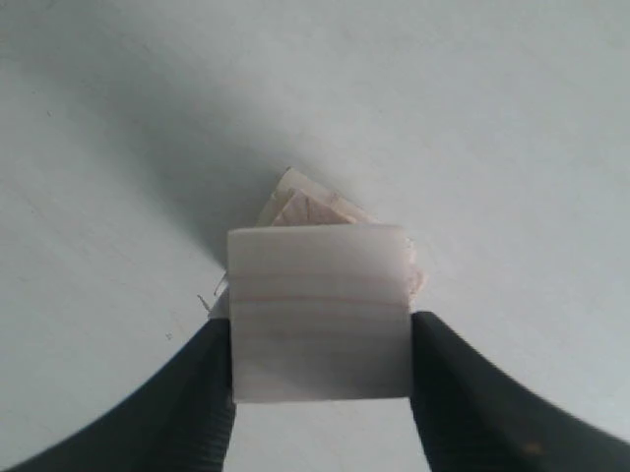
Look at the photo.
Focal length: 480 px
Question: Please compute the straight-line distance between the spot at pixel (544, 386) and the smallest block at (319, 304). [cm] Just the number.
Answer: 29.6

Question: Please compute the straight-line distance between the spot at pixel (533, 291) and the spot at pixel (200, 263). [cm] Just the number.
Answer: 23.2

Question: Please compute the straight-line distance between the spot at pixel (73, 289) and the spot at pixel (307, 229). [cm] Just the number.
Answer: 27.8

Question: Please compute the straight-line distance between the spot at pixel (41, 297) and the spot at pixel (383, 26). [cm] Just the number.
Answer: 30.0

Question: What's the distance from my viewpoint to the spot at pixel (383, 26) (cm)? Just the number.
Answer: 34.0

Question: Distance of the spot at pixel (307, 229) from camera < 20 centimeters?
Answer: yes

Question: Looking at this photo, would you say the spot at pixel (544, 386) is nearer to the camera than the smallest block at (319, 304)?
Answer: no

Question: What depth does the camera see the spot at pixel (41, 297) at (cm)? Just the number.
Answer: 33.3

